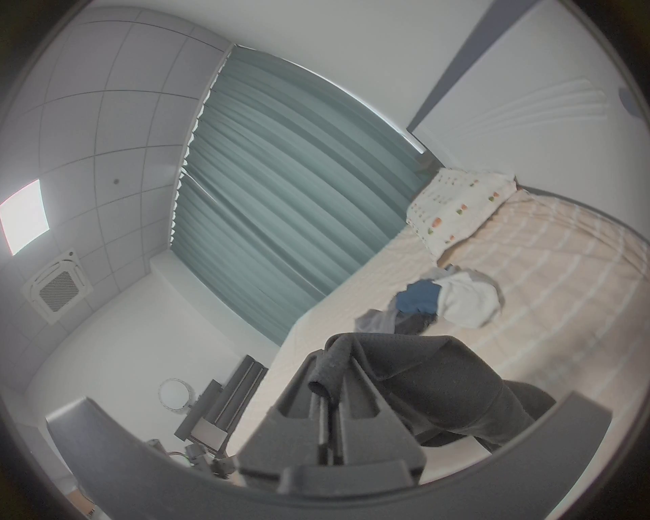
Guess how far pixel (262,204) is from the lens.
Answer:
174.3 cm.
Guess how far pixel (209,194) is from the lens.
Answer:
186.3 cm.
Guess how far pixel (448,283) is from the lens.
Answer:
37.1 cm.
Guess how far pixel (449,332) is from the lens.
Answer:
37.6 cm.
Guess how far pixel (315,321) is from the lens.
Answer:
138.8 cm.
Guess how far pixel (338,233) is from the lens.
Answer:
166.7 cm.
